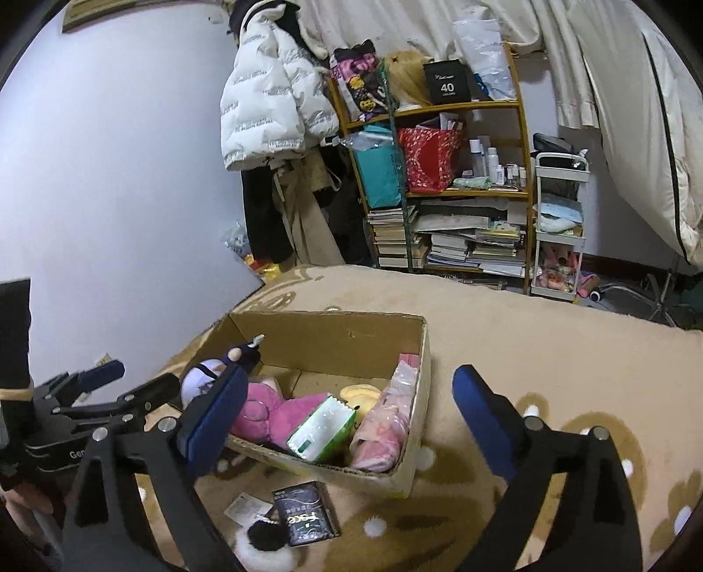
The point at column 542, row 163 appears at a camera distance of sixty-three centimetres.
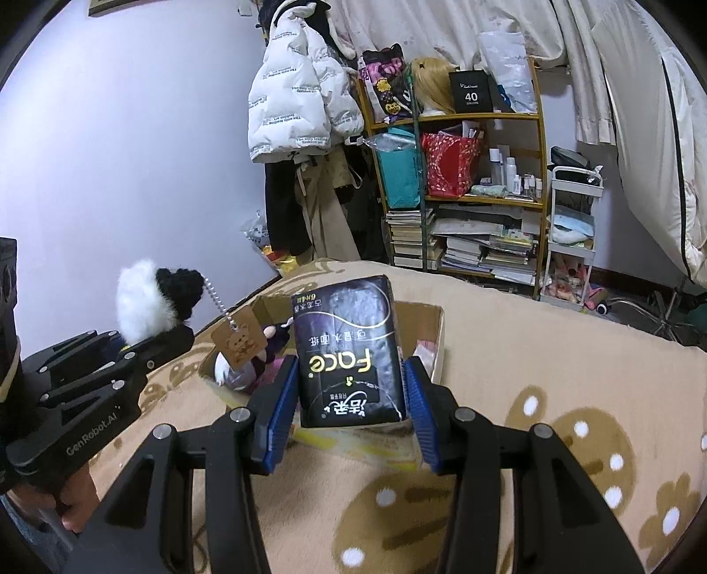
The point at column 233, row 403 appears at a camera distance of twenty-seven centimetres.
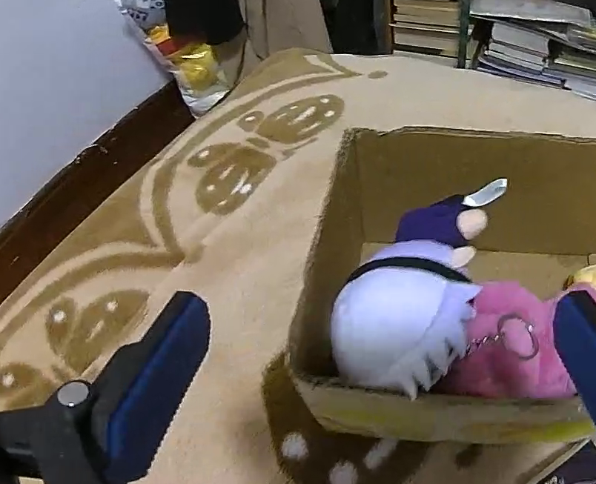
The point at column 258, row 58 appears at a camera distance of one hundred thirteen centimetres.
